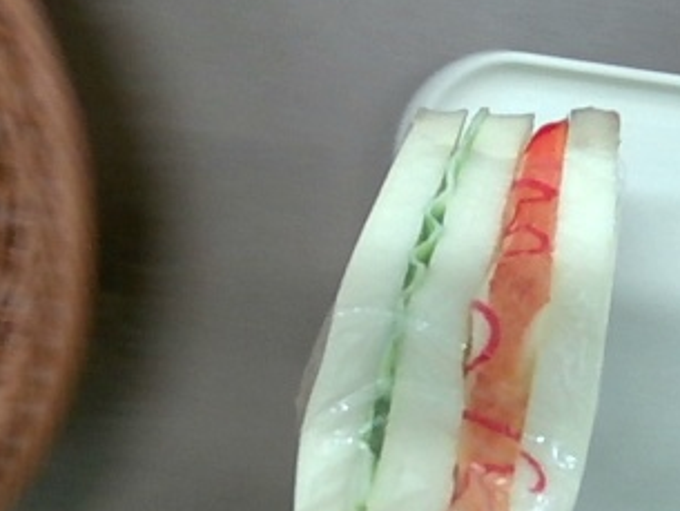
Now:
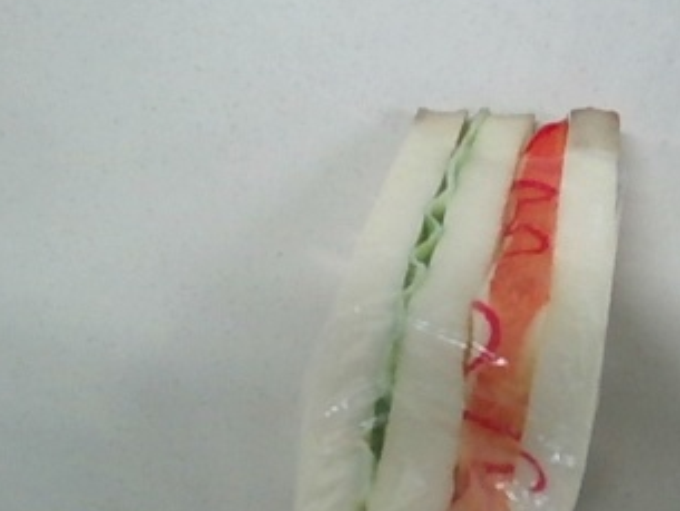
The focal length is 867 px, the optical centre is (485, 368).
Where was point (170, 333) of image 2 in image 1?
[669, 455]
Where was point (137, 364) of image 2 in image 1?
[642, 479]
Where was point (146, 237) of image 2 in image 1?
[653, 390]
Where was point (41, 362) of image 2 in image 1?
hidden
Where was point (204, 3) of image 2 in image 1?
out of view
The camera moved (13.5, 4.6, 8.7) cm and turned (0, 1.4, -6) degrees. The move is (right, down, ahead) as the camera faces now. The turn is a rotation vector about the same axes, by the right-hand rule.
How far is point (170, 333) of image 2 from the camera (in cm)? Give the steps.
Match in image 1: (669, 455)
Lens distortion: small
With the camera's turn undone = (669, 455) rotated by (0, -1.4, 6) degrees = (637, 472)
Parallax in x = 637 - 170 = 467 px
Pixels from centre = 637 - 485 = 152 px
Depth = (focal length * move right - pixels from centre * move ahead) / parallax = (867 * 13.5 - 152 * 8.7) / 467 = (11704.5 - 1322.4) / 467 = 10382.1 / 467 = 22.2 cm
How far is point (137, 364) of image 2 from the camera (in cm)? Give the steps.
Match in image 1: (642, 479)
Lens distortion: small
With the camera's turn undone = (642, 479) rotated by (0, -1.4, 6) degrees = (608, 493)
Parallax in x = 608 - 137 = 471 px
Pixels from centre = 608 - 485 = 123 px
Depth = (focal length * move right - pixels from centre * move ahead) / parallax = (867 * 13.5 - 123 * 8.7) / 471 = (11704.5 - 1070.1) / 471 = 10634.4 / 471 = 22.6 cm
